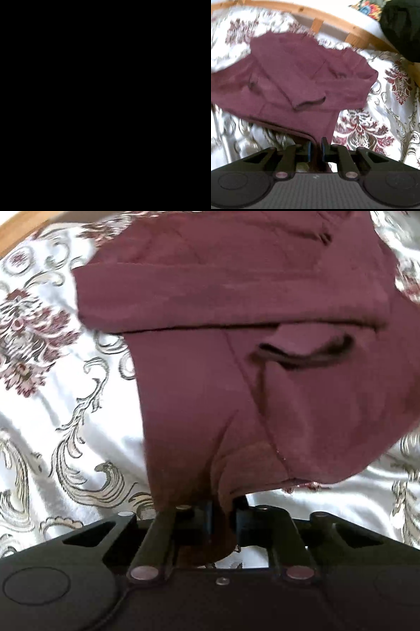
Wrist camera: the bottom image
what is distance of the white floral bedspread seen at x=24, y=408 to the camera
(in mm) Approximately 230 mm
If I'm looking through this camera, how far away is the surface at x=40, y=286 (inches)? Approximately 12.1 in
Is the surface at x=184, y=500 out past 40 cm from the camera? Nope
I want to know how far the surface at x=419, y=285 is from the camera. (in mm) Approximately 245 mm
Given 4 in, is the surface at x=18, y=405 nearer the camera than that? Nope
